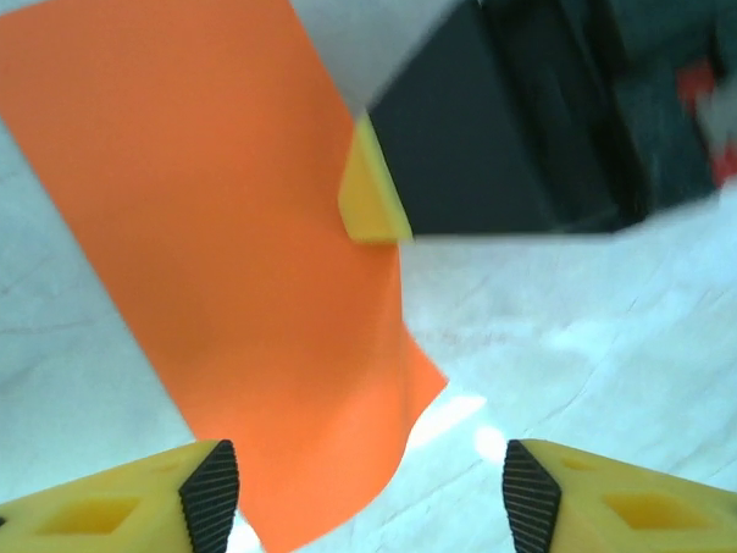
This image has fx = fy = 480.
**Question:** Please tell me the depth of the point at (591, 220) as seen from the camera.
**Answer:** 10.5 centimetres.

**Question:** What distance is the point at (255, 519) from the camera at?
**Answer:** 16.3 centimetres.

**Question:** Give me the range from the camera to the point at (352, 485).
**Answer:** 17.5 centimetres.

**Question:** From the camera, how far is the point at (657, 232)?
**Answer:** 22.8 centimetres.

